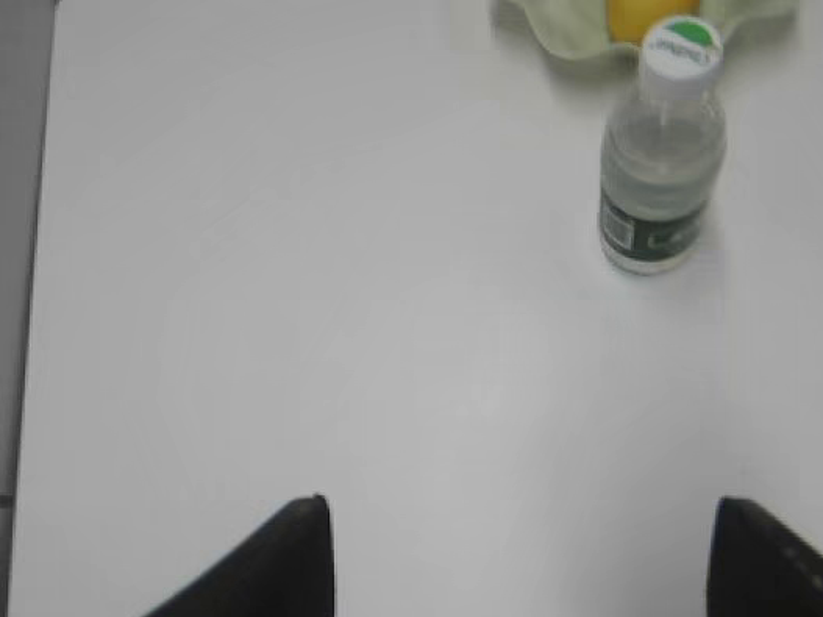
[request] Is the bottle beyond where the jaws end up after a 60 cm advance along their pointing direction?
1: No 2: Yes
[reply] 1
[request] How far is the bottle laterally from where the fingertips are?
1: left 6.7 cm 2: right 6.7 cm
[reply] 2
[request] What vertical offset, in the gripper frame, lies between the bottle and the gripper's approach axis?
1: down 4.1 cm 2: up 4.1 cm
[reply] 2
